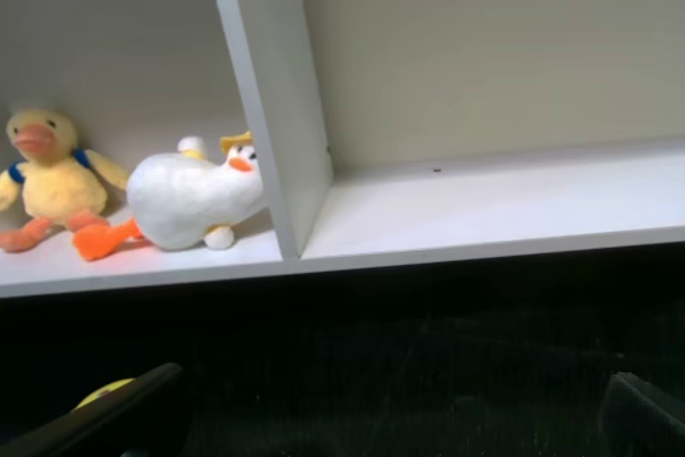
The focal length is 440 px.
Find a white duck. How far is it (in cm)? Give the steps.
Position in the image: (194, 198)
Opposite edges: (163, 153), (171, 250)
Size in pixels = √((171 - 163)² + (250 - 153)²) = 97 px
Real size ≈ 7.5 cm
Depth = focal length × real size / size in pixels = 440 × 7.5 / 97 = 34.0 cm
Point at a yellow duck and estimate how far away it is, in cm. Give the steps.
Position in the image: (64, 194)
Opposite edges: (41, 240), (74, 127)
Size in pixels = √((74 - 41)² + (240 - 127)²) = 118 px
Real size ≈ 11.2 cm
Depth = focal length × real size / size in pixels = 440 × 11.2 / 118 = 41.8 cm
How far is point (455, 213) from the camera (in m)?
0.35
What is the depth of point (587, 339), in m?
0.34
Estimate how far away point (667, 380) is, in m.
0.29
